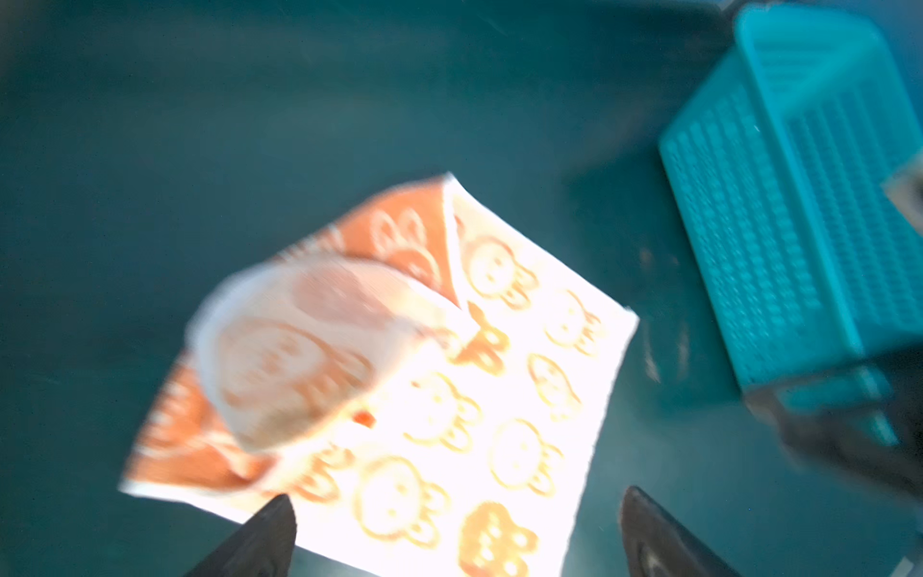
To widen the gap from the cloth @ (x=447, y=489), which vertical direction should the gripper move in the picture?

Up

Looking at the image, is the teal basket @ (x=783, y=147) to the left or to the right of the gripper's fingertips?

Right

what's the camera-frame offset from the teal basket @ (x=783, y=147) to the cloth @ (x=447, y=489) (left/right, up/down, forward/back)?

244 mm left; 225 mm down; 15 mm back

